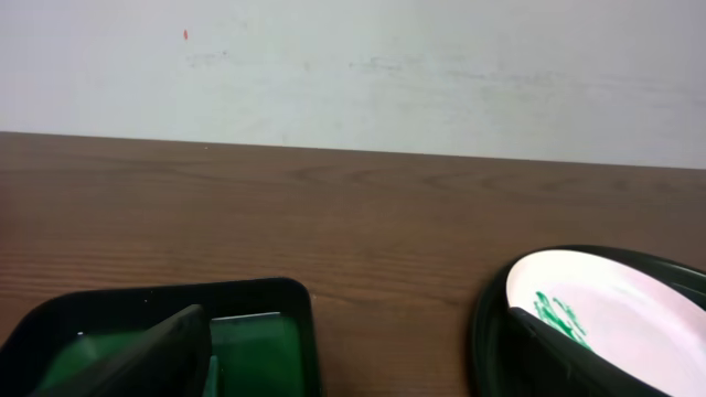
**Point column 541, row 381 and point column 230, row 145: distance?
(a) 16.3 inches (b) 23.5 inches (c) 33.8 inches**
b

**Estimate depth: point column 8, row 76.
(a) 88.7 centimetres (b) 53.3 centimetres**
b

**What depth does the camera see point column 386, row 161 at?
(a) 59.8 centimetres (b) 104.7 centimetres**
a

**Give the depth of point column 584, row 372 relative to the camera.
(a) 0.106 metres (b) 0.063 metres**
b

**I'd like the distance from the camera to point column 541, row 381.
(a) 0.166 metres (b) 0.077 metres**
b

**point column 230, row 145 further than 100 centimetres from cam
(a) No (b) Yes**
a

